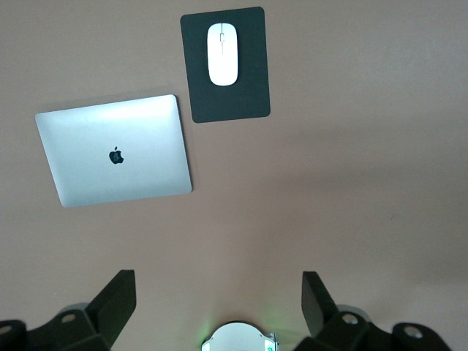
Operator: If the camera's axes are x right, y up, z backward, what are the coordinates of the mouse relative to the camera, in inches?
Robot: (-1.1, 9.5, -21.6)
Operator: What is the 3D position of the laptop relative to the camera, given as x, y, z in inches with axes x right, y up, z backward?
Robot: (-10.3, 2.4, -23.9)
